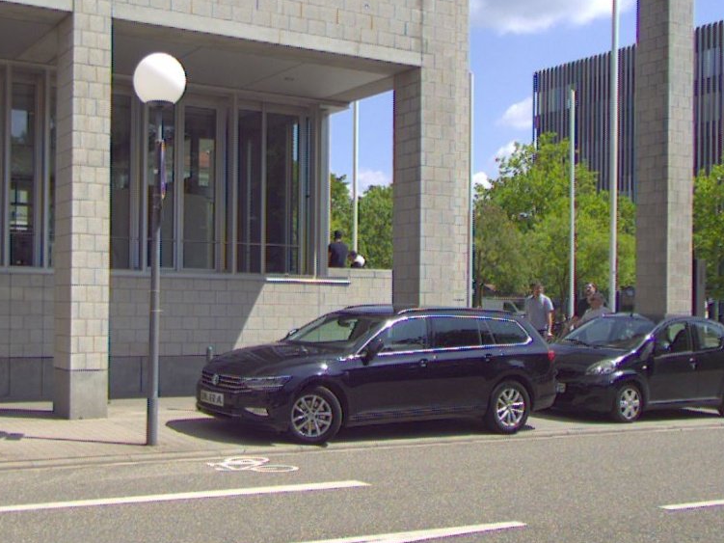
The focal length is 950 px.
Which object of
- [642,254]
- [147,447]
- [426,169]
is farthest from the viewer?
[642,254]

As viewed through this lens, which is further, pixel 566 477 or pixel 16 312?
pixel 16 312

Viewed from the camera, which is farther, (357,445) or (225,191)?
(225,191)

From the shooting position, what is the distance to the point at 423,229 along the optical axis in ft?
47.3

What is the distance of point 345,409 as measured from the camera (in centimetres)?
1065

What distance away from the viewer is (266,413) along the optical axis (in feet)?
33.7

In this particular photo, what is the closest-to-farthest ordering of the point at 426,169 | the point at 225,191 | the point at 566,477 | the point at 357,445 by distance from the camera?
the point at 566,477
the point at 357,445
the point at 426,169
the point at 225,191

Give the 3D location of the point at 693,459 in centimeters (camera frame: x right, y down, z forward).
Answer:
(312, 174, 988)

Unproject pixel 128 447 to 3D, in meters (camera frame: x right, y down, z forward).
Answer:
(-2.27, 1.65, 9.02)

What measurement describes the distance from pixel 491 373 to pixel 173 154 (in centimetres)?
640

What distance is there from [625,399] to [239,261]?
6289mm

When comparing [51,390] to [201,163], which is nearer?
[51,390]

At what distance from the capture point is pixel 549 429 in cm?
1178

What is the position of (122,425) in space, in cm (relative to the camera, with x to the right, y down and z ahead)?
(-258, 161, 1001)

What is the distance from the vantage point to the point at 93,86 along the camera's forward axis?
11.3 m

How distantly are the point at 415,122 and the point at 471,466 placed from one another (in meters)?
6.78

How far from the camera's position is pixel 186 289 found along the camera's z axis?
1490 centimetres

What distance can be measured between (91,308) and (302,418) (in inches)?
117

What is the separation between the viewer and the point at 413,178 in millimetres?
14391

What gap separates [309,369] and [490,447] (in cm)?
210

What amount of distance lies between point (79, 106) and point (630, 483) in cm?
724

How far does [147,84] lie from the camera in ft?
31.6

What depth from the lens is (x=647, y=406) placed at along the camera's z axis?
1469 cm
